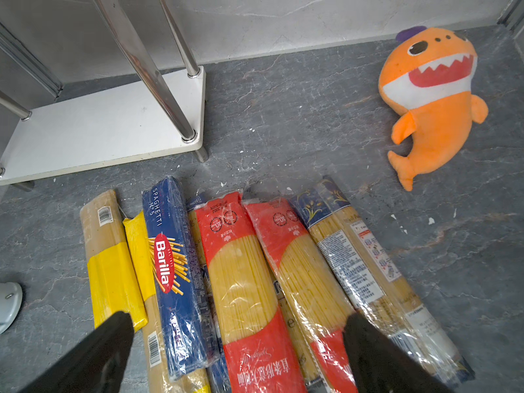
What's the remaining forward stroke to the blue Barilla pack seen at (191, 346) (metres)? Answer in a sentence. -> Along where the gripper points, the separation between its tips and the blue Barilla pack seen at (191, 346) is 0.103 m.
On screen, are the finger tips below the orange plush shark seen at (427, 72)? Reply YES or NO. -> YES.
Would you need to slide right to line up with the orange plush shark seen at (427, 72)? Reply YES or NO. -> YES
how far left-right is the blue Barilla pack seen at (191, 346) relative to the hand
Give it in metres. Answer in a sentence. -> The lateral move that lines the hand up with the blue Barilla pack seen at (191, 346) is 0.055 m to the left.
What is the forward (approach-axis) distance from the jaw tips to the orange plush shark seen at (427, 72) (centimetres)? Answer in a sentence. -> The gripper's remaining advance to be level with the orange plush shark seen at (427, 72) is 29.3 cm.
